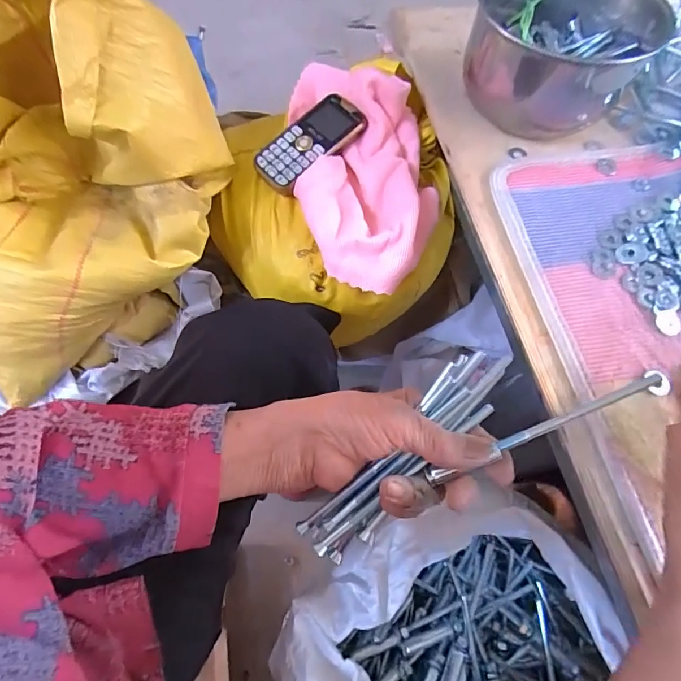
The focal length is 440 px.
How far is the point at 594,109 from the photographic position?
42.2 cm

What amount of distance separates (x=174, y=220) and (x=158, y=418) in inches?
8.22

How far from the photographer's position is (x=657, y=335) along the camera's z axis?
0.353 meters

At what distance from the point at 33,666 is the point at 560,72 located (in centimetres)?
59.2

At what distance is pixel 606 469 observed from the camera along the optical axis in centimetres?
30.7

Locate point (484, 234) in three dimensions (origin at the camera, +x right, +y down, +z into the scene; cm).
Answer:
(12.7, -9.6, 39.8)

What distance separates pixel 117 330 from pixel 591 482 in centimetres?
49.9

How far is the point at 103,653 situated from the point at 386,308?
15.01 inches

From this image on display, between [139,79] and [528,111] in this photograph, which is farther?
[528,111]

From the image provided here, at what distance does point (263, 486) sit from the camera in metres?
0.294

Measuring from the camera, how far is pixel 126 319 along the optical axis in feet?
1.692

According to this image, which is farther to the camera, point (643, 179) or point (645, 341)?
point (643, 179)

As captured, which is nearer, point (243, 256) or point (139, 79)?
point (139, 79)

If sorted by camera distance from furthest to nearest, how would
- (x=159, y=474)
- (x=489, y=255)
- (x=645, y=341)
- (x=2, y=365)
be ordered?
(x=2, y=365), (x=489, y=255), (x=645, y=341), (x=159, y=474)

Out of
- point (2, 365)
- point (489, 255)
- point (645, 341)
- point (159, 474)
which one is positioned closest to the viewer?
point (159, 474)

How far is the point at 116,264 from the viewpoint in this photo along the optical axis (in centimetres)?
40.4

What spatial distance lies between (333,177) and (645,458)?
0.365 m

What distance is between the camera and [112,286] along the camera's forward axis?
1.336ft

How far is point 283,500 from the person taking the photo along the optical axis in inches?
29.73

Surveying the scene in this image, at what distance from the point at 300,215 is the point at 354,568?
1.163 feet

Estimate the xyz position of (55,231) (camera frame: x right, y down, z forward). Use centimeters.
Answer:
(-28.4, -10.8, 41.2)

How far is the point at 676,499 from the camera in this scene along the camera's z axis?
232mm

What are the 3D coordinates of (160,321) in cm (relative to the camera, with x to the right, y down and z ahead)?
(-23.5, -2.5, 55.0)
